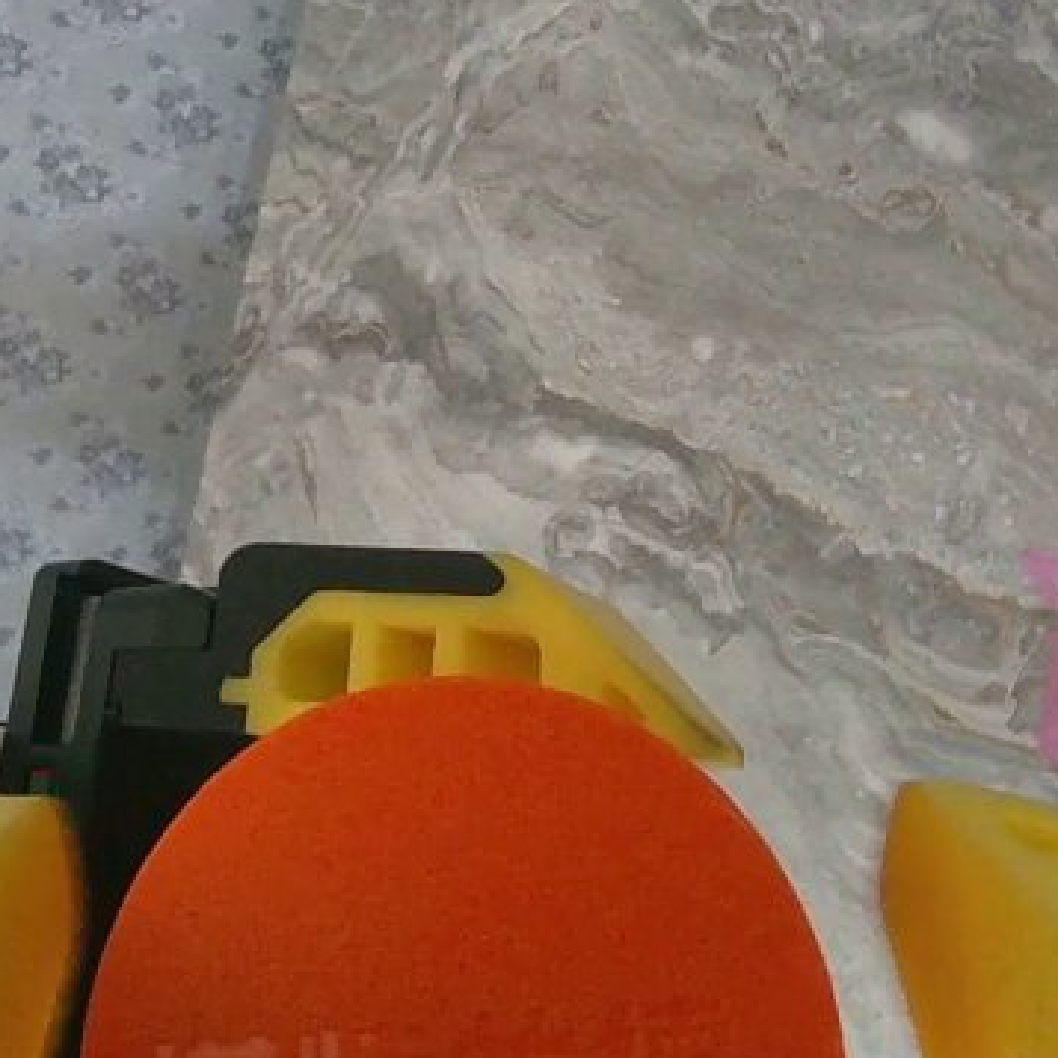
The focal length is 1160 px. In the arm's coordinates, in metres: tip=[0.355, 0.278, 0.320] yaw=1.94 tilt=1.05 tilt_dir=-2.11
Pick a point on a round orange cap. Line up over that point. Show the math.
Round orange cap: at (460, 911)
Going straight down, the gripper lands at: (476, 845)
Offset right in the image ≈ 0.008 m
Offset up in the image ≈ -0.004 m
Image right, in the arm's axes = (cos(yaw), sin(yaw)) = (cos(1.94), sin(1.94)) = (-0.361, 0.933)
Image up, in the arm's axes = (-sin(yaw), cos(yaw)) = (-0.933, -0.361)
Move = offset right × image right + offset up × image up = 0.008 × (-0.361, 0.933) + (-0.004) × (-0.933, -0.361) = (0.001, 0.009) m
Target = tip + move = (0.355, 0.278) + (0.001, 0.009) = (0.356, 0.287) m
Distance to move = √(0.001² + 0.009²) = 0.009 m
Lined up before moving (within 0.02 m)? 0.009 < 0.02, so yes
